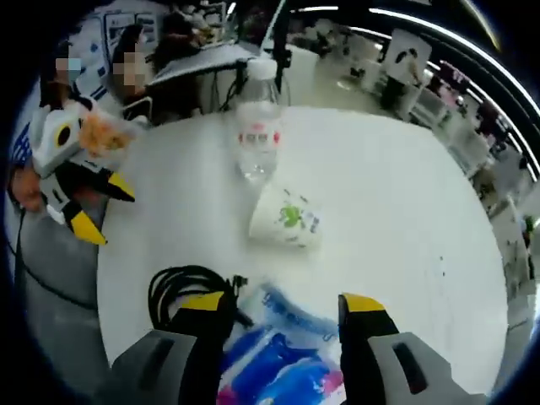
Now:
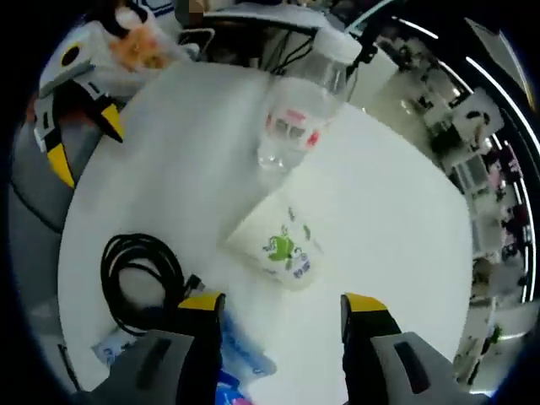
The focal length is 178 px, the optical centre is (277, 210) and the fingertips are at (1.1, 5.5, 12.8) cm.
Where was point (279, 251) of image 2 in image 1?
[290, 217]
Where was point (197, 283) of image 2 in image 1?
[240, 280]
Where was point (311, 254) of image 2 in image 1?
[315, 212]
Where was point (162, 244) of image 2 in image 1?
[195, 267]
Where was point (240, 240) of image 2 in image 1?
[256, 226]
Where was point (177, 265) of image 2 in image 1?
[217, 275]
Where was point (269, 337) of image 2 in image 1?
[316, 297]
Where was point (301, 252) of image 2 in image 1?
[307, 212]
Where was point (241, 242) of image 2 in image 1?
[259, 227]
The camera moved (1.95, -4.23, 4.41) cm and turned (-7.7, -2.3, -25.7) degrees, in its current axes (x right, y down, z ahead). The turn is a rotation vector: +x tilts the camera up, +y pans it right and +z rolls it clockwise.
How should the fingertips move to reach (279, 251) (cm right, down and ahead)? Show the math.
In image 1: (290, 217)
Lens distortion: small
With the camera's turn undone = (290, 217) rotated by (7.7, 2.3, 25.7) degrees = (298, 200)
Disparity in y = 200 − 251 = -51 px
Pixels from centre = 200 − 210 = -10 px
Depth = (focal length × move down − pixels from centre × move ahead) / disparity = (178 × (-4.23) − (-10) × 4.41) / (-51) = (-752.94 − (-44.1)) / (-51) = -708.84 / (-51) = 13.9 cm
Right of the camera = (x − centre x) × depth / focal length = (279 − 277) × 13.9 / 178 = 0.2 cm
Down from the camera = (y − centre y) × depth / focal length = (251 − 210) × 13.9 / 178 = 3.2 cm
From the fingertips = (right, down, depth) − fingertips = (0.2, 3.2, 13.9) − (1.1, 5.5, 12.8) = (-0.9, -2.3, 1.1) cm
Would the fingertips close on that exact spot? no
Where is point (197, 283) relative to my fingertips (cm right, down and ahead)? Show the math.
In image 1: (240, 280)
Lens distortion: too large to triangulate
Depth ≈ 14.6 cm
Right of the camera ≈ -7.6 cm
Down from the camera ≈ 6.9 cm
From the fingertips = (right, down, depth) − fingertips = (-7.6, 6.9, 14.6) − (1.1, 5.5, 12.8) = (-8.7, 1.4, 1.8) cm
Would the fingertips close on that exact spot? no
